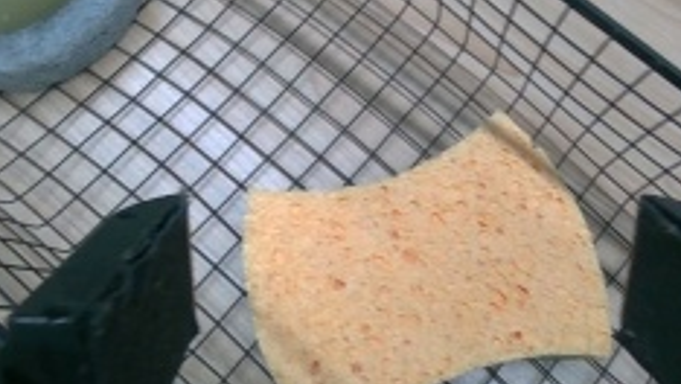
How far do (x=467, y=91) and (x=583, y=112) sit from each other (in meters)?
0.042

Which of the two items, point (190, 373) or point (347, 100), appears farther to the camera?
point (347, 100)

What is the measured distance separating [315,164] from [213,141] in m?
0.036

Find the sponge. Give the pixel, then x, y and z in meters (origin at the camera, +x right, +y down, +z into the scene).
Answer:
(417, 280), at (0.022, 0.025, 0.178)

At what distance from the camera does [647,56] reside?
5.82 inches

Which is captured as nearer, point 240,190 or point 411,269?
point 411,269

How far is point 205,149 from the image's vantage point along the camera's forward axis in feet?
0.721

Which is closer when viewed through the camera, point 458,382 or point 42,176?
point 458,382

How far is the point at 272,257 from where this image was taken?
7.08 inches

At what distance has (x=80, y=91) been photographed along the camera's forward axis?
22.7cm

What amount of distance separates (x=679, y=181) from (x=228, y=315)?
15.8 centimetres

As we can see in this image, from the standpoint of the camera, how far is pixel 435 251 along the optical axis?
18.0 centimetres

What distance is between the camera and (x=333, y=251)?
0.592 ft

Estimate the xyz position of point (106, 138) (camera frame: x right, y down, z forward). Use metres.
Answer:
(-0.081, -0.019, 0.222)

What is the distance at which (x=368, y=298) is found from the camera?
0.176 m

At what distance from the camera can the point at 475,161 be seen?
0.188 metres

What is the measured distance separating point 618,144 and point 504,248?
72mm

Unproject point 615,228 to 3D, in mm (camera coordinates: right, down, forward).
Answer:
(93, 12, 211)
